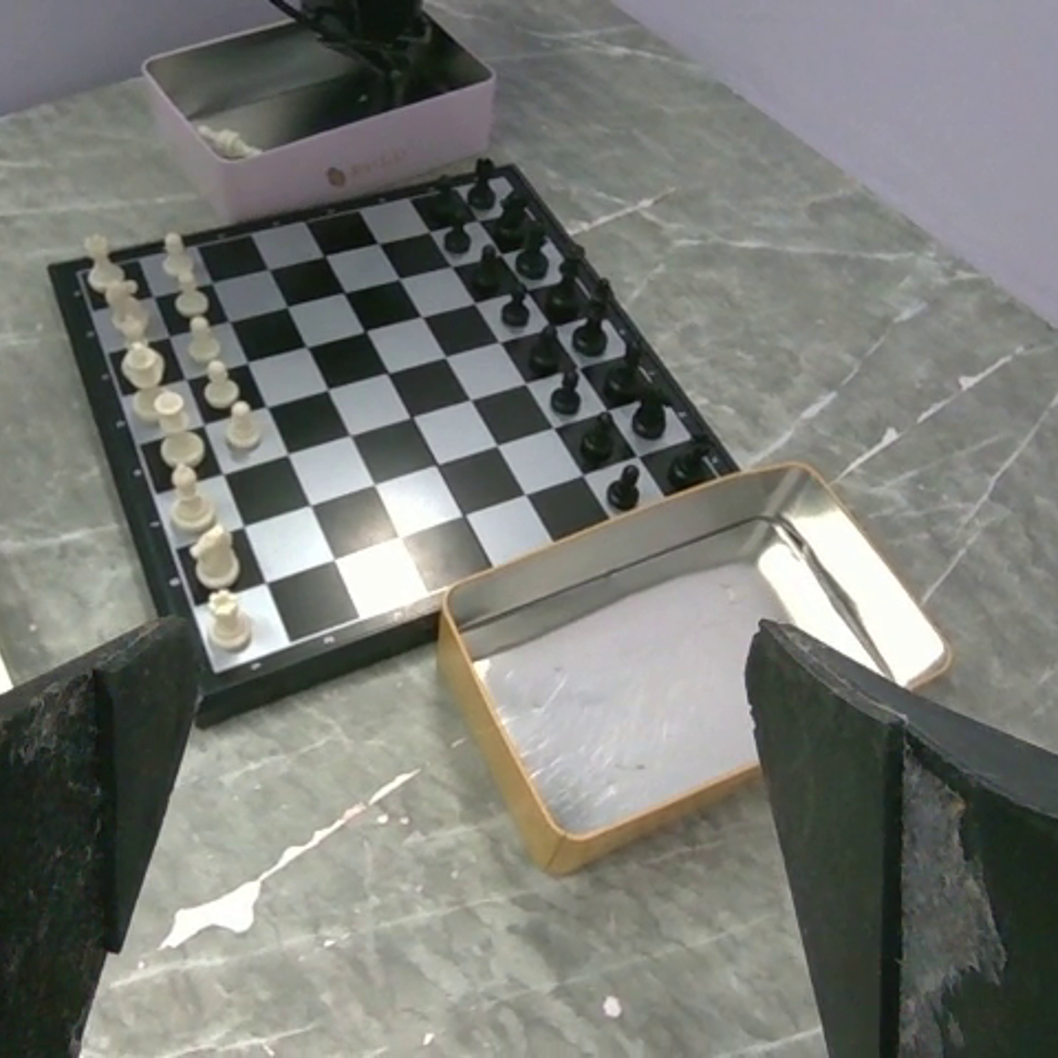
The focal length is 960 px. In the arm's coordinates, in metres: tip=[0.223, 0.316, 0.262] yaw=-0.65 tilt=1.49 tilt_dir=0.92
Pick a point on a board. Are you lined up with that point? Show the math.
Board: at (415, 474)
Where the gripper would land, going straight down: (418, 965)
Gap right in the image ≈ -0.015 m
Gap up in the image ≈ 0.213 m
Image right, in the arm's axes = (cos(yaw), sin(yaw)) = (cos(-0.65), sin(-0.65)) = (0.796, -0.605)
Image up, in the arm's axes = (-sin(yaw), cos(yaw)) = (0.605, 0.796)
Move = gap right × image right + gap up × image up = -0.015 × (0.796, -0.605) + 0.213 × (0.605, 0.796) = (0.117, 0.179) m
Target = tip + move = (0.223, 0.316) + (0.117, 0.179) = (0.340, 0.495) m
Length of the move = √(0.117² + 0.179²) = 0.214 m
Lined up (within 0.02 m)? 0.214 ≥ 0.02, so no
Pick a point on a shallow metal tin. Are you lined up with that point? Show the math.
Shallow metal tin: at (596, 633)
Where the gripper would land, going straight down: (418, 965)
Gap right in the image ≈ 0.072 m
Gap up in the image ≈ 0.141 m
Image right, in the arm's axes = (cos(yaw), sin(yaw)) = (cos(-0.65), sin(-0.65)) = (0.796, -0.605)
Image up, in the arm's axes = (-sin(yaw), cos(yaw)) = (0.605, 0.796)
Move = gap right × image right + gap up × image up = 0.072 × (0.796, -0.605) + 0.141 × (0.605, 0.796) = (0.143, 0.069) m
Target = tip + move = (0.223, 0.316) + (0.143, 0.069) = (0.366, 0.385) m
Length of the move = √(0.143² + 0.069²) = 0.159 m
Lined up (within 0.02 m)? 0.159 ≥ 0.02, so no
